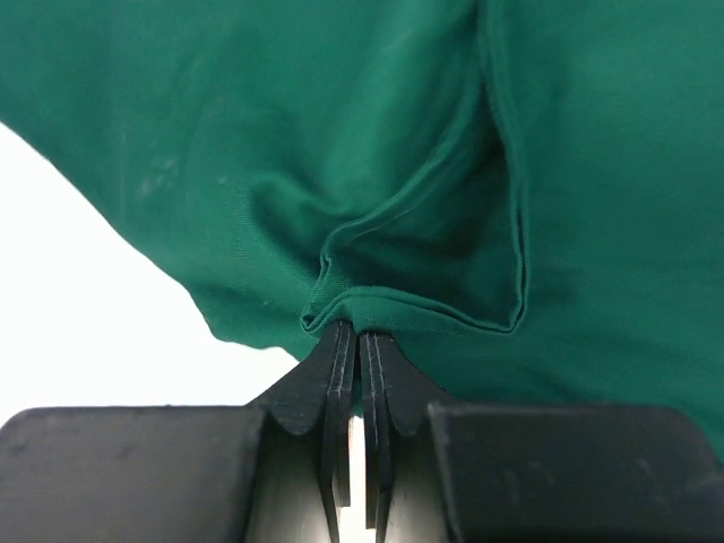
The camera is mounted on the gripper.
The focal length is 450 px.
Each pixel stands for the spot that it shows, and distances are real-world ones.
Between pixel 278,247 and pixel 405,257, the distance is 0.051 meters.
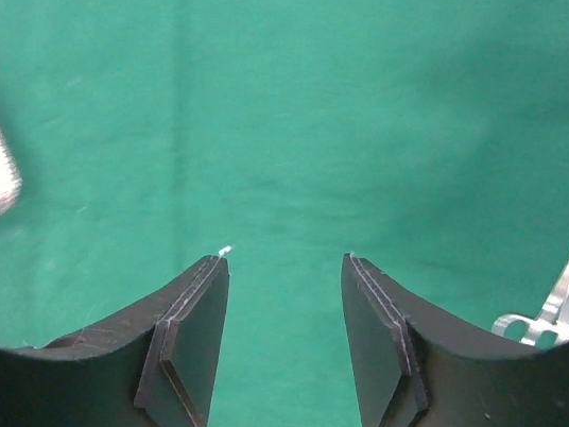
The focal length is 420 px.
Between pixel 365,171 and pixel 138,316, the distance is 0.221 meters.
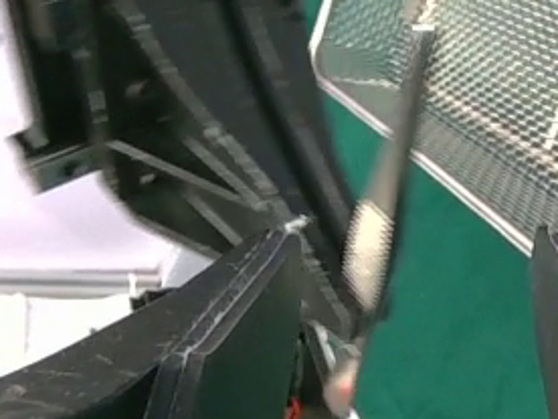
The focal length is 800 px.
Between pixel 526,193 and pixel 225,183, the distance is 0.256 meters.
